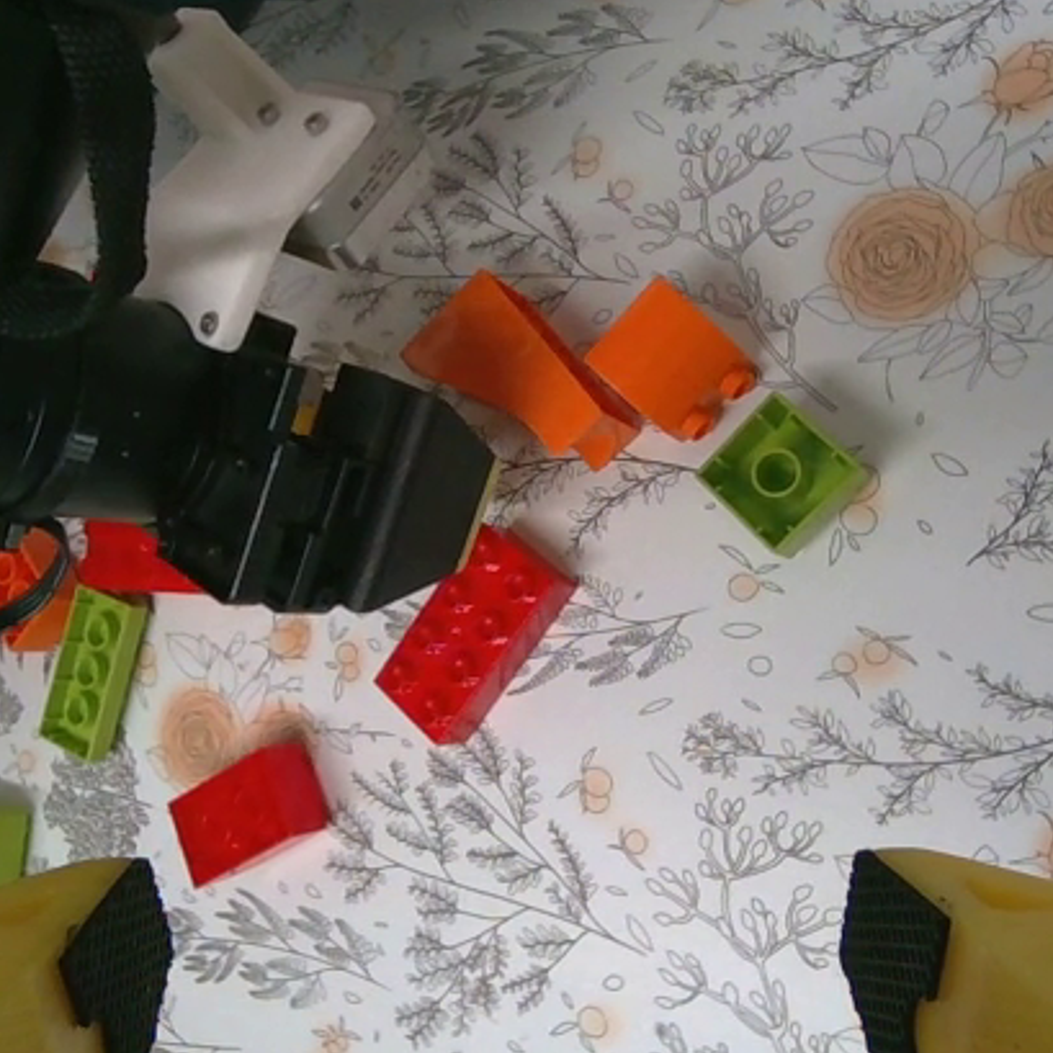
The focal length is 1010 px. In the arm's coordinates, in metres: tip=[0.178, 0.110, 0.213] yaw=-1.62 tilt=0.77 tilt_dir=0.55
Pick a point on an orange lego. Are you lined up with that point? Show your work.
Orange lego: pixel (490, 343)
Spot straight below the gripper: (863, 757)
Gap right in the image ~ -0.091 m
Gap up in the image ~ 0.123 m
Image right, in the arm's axes = (cos(yaw), sin(yaw)) = (cos(-1.62), sin(-1.62)) = (-0.049, -0.999)
Image up, in the arm's axes = (-sin(yaw), cos(yaw)) = (0.999, -0.049)
Move = gap right * image right + gap up * image up = -0.091 * (-0.049, -0.999) + 0.123 * (0.999, -0.049) = (0.127, 0.085) m
Target = tip + move = (0.178, 0.110) + (0.127, 0.085) = (0.305, 0.195) m
Distance to move = sqrt(0.127**2 + 0.085**2) = 0.153 m
Lined up (within 0.02 m)? 0.153 >= 0.02, so no
